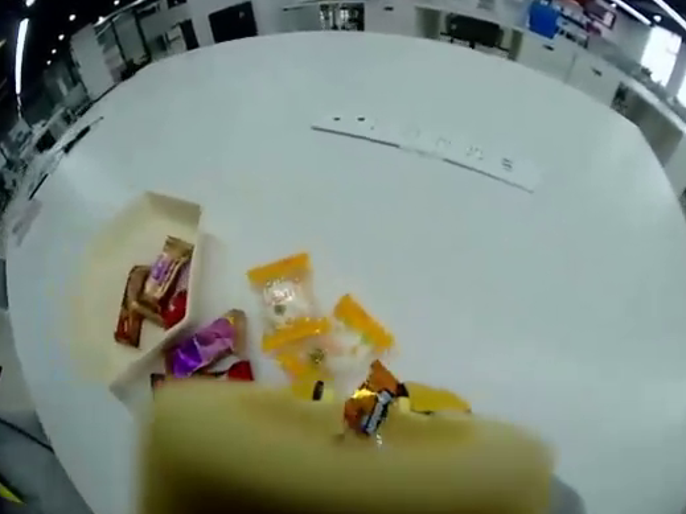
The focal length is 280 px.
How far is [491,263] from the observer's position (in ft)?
0.716

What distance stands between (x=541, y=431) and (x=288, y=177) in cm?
34.0

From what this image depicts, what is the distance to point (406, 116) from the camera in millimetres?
346

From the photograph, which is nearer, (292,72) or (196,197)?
(196,197)

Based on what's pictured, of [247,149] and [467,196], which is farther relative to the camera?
[247,149]

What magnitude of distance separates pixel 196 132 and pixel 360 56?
39.7cm

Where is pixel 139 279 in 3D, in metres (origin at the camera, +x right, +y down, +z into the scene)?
(-0.200, 0.021, 0.219)

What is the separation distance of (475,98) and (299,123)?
29.8cm

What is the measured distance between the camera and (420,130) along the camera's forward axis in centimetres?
32.6

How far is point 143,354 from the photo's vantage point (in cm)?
16.6

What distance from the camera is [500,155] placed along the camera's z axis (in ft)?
0.965

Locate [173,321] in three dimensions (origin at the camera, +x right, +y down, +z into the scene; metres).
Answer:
(-0.134, 0.050, 0.185)

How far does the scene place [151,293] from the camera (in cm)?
20.3

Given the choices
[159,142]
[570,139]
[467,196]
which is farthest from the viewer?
[159,142]

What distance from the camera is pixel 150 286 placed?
20.5 cm

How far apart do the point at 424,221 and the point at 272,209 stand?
5.85 inches

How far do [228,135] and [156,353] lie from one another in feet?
1.038

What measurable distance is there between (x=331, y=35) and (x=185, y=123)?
1.860 feet

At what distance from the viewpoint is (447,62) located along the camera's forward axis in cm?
48.1

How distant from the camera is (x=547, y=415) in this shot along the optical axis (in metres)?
0.144

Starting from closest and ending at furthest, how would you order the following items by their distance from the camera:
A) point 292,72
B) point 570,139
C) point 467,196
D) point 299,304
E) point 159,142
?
point 299,304 → point 467,196 → point 570,139 → point 159,142 → point 292,72

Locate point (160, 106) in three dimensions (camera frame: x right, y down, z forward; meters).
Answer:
(-0.466, -0.378, 0.513)
